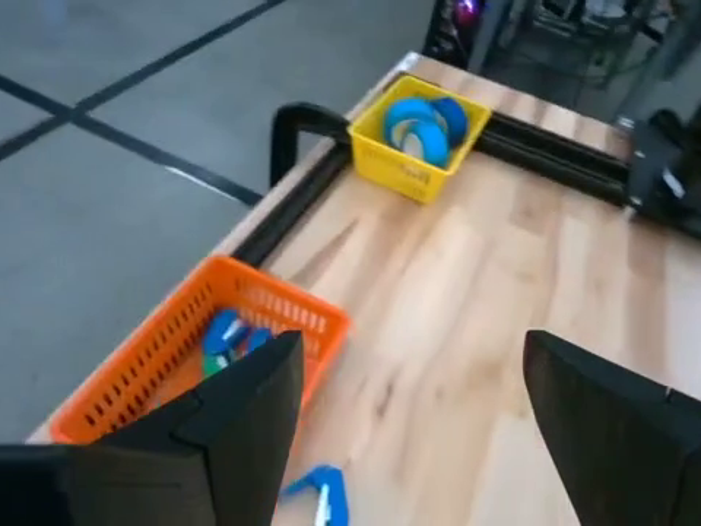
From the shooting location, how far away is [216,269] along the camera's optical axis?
347 mm

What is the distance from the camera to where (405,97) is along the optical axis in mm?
561

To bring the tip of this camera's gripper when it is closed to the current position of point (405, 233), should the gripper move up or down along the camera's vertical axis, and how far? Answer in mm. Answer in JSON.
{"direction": "up", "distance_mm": 50}

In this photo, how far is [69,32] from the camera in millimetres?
2269

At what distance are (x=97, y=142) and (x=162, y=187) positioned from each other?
0.355 meters

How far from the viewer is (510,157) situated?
567 millimetres

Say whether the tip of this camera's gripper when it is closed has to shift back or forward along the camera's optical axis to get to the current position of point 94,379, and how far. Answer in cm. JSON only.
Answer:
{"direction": "forward", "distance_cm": 16.7}

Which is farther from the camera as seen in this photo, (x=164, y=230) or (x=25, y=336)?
(x=164, y=230)

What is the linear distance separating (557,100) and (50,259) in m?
2.293

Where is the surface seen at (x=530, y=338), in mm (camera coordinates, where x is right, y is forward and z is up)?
(40, 103, -17)

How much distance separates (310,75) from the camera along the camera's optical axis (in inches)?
91.01

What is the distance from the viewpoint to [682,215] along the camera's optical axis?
509 mm

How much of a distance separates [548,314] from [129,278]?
129.6cm

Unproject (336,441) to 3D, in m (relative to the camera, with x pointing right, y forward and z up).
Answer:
(-0.009, 0.326, -0.124)

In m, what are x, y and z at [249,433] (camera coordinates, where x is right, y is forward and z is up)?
(-0.015, 0.072, -0.026)

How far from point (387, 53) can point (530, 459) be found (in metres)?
2.581

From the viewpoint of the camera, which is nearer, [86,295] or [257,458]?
[257,458]

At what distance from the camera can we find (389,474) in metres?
0.315

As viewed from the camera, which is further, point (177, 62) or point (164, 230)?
point (177, 62)

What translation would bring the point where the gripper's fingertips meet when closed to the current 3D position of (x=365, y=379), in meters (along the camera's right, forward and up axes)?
(-0.004, 0.251, -0.068)

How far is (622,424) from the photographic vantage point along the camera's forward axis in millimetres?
69

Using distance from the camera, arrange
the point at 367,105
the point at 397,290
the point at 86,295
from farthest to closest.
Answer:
the point at 86,295, the point at 367,105, the point at 397,290

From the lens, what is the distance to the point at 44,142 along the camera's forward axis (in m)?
1.753

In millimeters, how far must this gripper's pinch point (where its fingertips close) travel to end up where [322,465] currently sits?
237

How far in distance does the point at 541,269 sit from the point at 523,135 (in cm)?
21.4

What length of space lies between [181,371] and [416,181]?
281 mm

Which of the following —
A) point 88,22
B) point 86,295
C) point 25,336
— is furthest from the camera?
point 88,22
